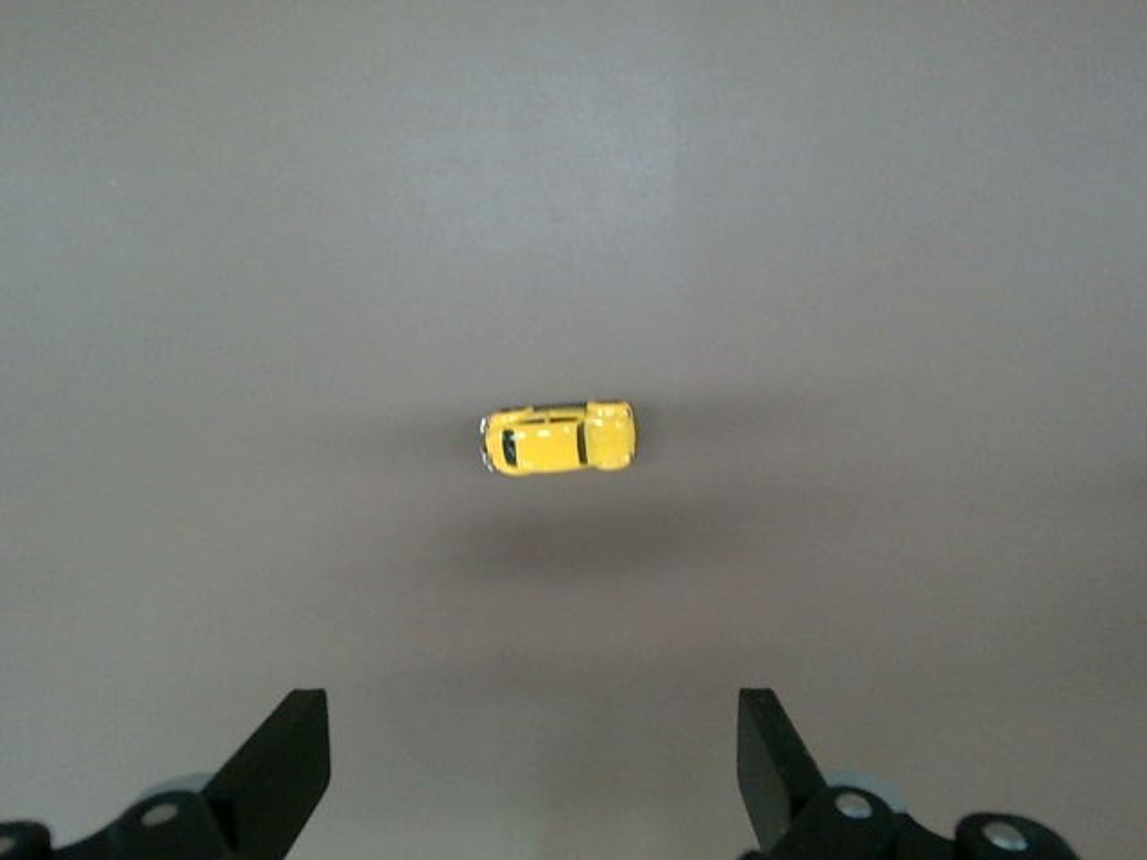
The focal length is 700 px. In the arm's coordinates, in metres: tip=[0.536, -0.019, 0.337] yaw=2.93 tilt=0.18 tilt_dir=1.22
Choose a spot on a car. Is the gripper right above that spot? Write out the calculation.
Car: pixel (558, 439)
Spot straight below the gripper: (575, 398)
Gap right in the picture ≈ -0.012 m
Gap up in the picture ≈ -0.022 m
Picture right, in the arm's axes = (cos(yaw), sin(yaw)) = (cos(2.93), sin(2.93)) = (-0.978, 0.210)
Picture up, in the arm's axes = (-sin(yaw), cos(yaw)) = (-0.210, -0.978)
Move = gap right * picture right + gap up * picture up = -0.012 * (-0.978, 0.210) + (-0.022) * (-0.210, -0.978) = (0.016, 0.019) m
Target = tip + move = (0.536, -0.019) + (0.016, 0.019) = (0.552, 0.000) m
Distance to move = sqrt(0.016^2 + 0.019^2) = 0.025 m
Lined up (within 0.02 m)? 0.025 >= 0.02, so no
